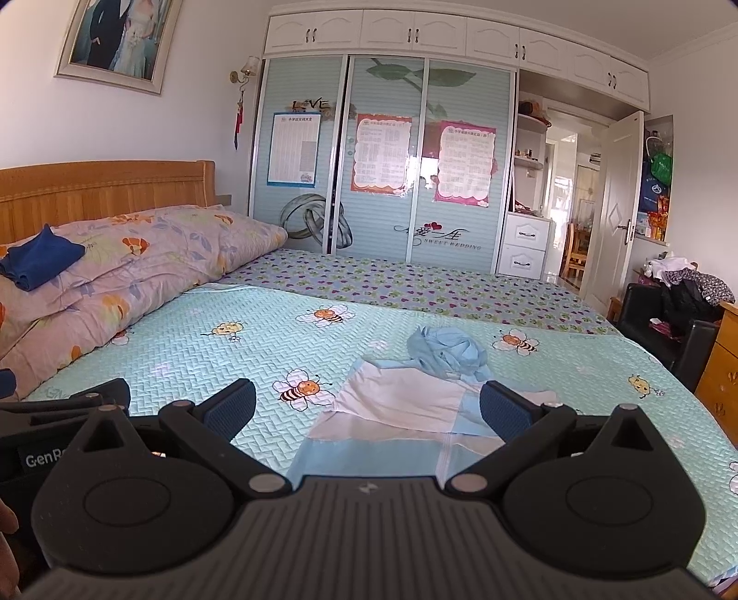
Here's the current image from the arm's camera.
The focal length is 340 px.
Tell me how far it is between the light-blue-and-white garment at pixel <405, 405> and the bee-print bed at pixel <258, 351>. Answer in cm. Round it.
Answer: 39 cm
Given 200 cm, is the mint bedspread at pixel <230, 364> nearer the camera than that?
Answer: yes
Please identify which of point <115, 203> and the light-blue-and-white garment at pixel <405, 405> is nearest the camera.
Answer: the light-blue-and-white garment at pixel <405, 405>
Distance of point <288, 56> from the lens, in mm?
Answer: 2308 mm
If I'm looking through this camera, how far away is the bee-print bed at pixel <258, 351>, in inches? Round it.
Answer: 32 in
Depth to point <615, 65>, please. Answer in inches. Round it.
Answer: 72 in
